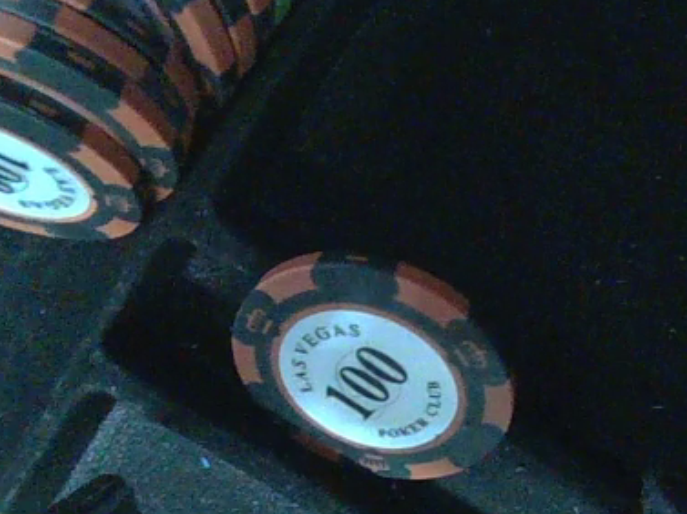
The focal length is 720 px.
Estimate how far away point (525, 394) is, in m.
0.107
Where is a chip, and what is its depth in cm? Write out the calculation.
Pixel: (356, 347)
Opposite edges: (253, 291), (505, 431)
Size in the image = sqrt((505 - 253)**2 + (431 - 291)**2) = 288 px
Actual size ~ 3.8 cm
Depth = focal length * actual size / size in the image = 720 * 3.8 / 288 = 9.5 cm
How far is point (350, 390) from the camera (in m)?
0.100
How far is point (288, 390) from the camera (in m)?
0.104
